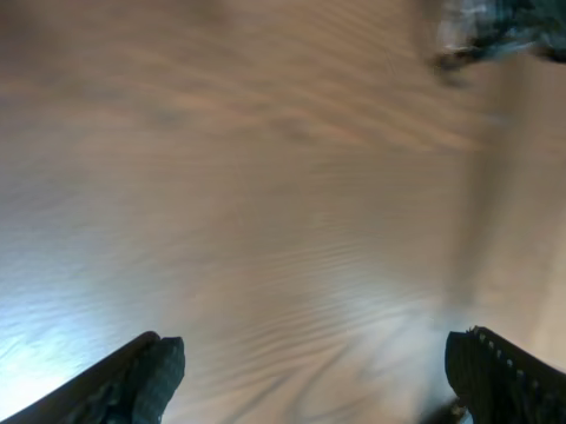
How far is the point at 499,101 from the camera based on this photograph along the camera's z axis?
1.527 feet

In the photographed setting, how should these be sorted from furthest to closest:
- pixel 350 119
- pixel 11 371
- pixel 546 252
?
pixel 546 252 → pixel 350 119 → pixel 11 371

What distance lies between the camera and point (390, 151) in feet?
1.087

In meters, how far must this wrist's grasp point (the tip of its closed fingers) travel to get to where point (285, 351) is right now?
0.213

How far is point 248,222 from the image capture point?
246 mm

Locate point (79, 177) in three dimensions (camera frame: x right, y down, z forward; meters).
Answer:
(-0.091, -0.016, 0.179)

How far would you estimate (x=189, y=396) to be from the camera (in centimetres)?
24.4

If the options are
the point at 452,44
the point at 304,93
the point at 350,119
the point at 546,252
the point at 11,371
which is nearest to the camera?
the point at 11,371

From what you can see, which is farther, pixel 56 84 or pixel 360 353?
pixel 360 353

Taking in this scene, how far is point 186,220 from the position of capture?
0.218 meters

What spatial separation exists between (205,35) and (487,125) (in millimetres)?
387

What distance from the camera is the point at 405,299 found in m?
0.404

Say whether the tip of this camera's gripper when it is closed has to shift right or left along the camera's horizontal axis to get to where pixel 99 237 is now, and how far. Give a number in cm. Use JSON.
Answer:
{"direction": "left", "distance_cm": 9.4}

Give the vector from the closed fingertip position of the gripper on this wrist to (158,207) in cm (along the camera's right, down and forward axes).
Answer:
(-7.1, -3.6, 11.1)

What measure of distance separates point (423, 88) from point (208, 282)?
25.9 centimetres

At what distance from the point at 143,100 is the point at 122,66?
17mm

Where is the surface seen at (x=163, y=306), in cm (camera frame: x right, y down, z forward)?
(-6.7, 5.3, 21.9)

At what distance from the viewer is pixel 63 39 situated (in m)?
0.164

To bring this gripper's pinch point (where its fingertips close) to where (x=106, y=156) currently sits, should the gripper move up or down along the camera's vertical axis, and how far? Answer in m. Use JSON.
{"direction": "up", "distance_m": 0.060}

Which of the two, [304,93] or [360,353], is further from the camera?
[360,353]

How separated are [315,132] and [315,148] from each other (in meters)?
0.012

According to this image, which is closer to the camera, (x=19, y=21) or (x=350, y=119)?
(x=19, y=21)

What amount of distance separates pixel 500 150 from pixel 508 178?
2.67 inches

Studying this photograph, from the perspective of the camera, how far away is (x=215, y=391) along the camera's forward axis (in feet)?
0.844

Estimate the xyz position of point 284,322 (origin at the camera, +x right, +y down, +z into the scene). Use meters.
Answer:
(0.002, 0.083, 0.287)

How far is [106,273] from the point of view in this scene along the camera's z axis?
19.5 centimetres

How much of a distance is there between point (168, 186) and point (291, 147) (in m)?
0.088
